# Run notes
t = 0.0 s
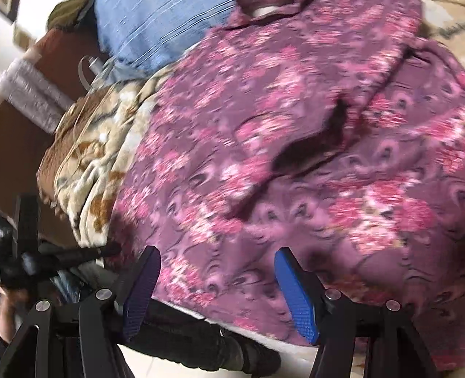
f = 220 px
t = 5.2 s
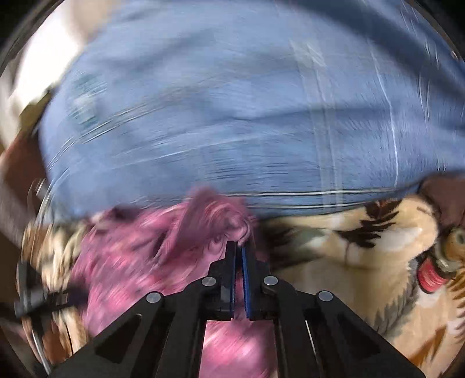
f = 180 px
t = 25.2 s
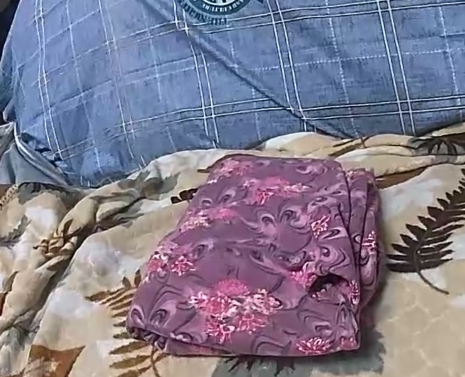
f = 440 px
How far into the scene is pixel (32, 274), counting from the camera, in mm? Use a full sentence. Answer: The distance from the camera to pixel (32, 274) is 547 mm.
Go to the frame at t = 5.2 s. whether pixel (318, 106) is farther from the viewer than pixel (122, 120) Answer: no
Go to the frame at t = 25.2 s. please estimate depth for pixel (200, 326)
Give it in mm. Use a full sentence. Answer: The camera sees pixel (200, 326) at a depth of 334 mm.
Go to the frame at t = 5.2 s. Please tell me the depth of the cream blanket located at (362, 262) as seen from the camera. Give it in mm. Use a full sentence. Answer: Looking through the camera, the cream blanket located at (362, 262) is about 145 mm away.
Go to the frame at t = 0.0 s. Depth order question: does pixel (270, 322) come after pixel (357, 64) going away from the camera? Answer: no
